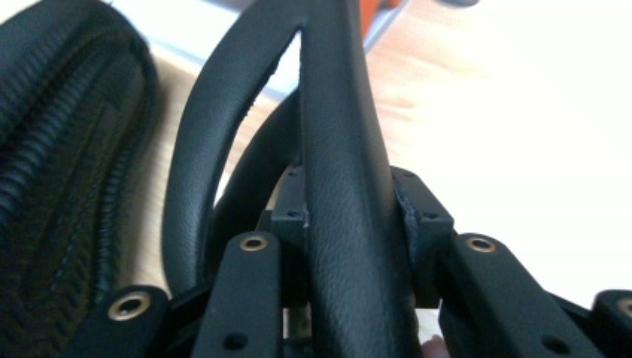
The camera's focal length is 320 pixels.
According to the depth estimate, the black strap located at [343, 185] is eight centimetres from the camera.
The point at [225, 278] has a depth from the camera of six centimetres.
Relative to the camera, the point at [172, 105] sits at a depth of twenty-four centimetres.
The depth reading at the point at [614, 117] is twenty-four centimetres.
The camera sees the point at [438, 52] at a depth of twenty-eight centimetres.
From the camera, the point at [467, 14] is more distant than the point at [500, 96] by five centimetres.
